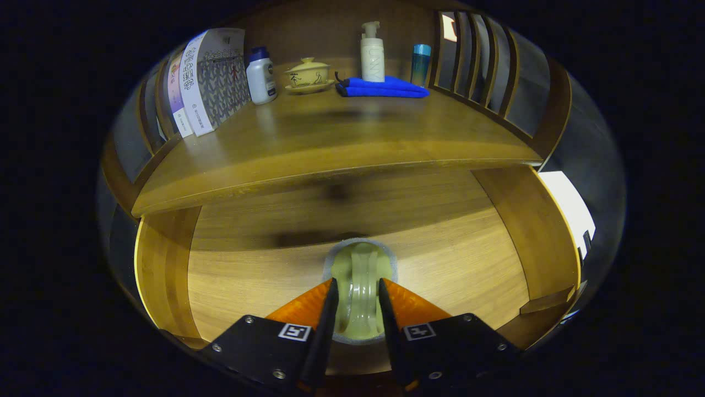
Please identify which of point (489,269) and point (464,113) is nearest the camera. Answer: Point (489,269)
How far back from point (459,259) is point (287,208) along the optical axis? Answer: 4.4 cm
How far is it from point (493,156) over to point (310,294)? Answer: 20.7 cm
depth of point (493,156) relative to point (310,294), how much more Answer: 2.2 cm
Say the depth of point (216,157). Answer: 12.8 cm
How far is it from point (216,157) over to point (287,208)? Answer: 12.2 cm
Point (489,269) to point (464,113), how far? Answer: 25.4 cm
